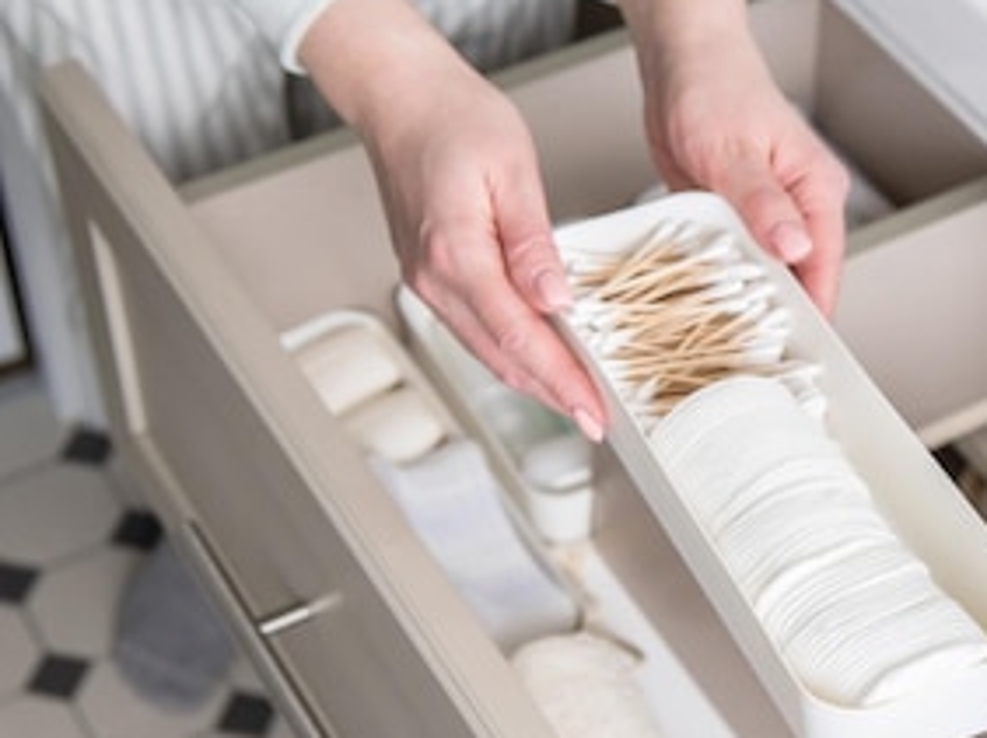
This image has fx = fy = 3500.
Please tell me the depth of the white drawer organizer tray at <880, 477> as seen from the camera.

124.6 centimetres

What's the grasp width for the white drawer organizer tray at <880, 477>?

8.9 centimetres

